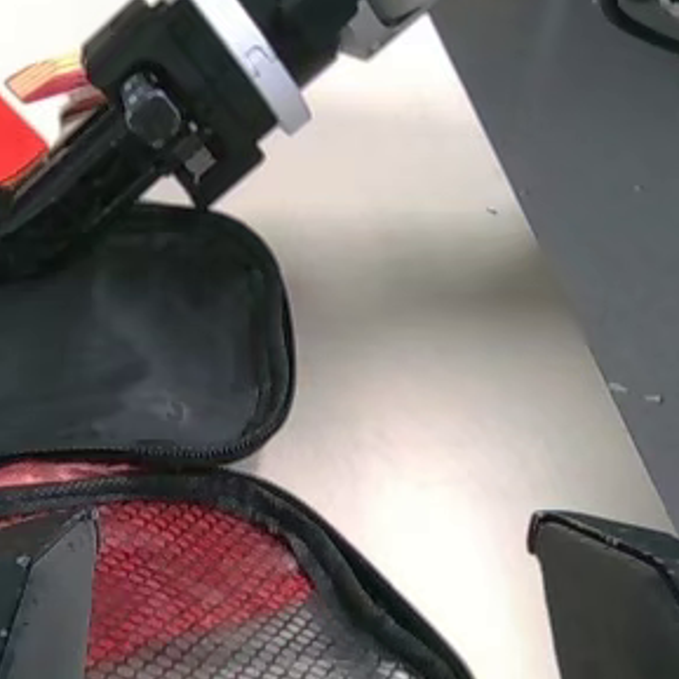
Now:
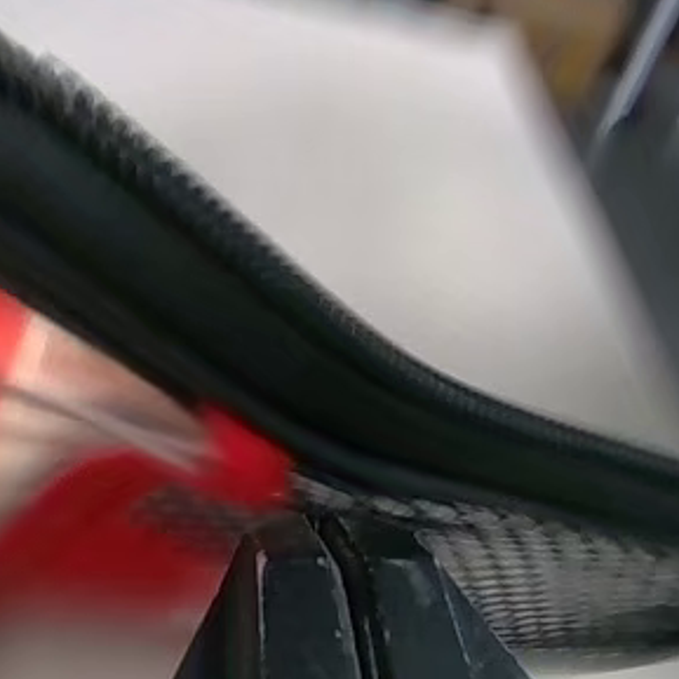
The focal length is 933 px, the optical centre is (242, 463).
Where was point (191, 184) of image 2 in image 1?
moved
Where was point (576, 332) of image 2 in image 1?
[444, 183]
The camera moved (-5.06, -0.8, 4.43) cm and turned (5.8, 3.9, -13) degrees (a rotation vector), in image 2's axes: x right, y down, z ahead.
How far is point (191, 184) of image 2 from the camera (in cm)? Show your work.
In image 1: it moved, so can't triangulate
Depth ≈ 7.3 cm
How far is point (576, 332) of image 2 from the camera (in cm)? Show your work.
In image 1: (444, 183)
Lens distortion: small
Without the rotation = (444, 183) rotated by (-5.8, -3.9, 13) degrees = (420, 329)
Disparity in x = 420 - 576 = -156 px
Pixels from centre = 420 - 242 = 178 px
Depth = (focal length * move right - pixels from centre * move ahead) / disparity = (933 * (-5.06) - 178 * 4.43) / (-156) = (-4720.98 - 788.54) / (-156) = -5509.52 / (-156) = 35.3 cm
